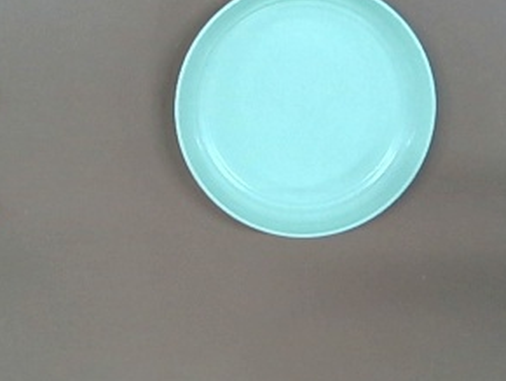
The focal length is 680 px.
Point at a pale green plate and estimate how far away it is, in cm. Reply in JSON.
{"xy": [306, 105], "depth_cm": 53.4}
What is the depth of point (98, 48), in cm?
52.3
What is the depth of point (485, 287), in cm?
57.9
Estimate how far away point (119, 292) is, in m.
0.57
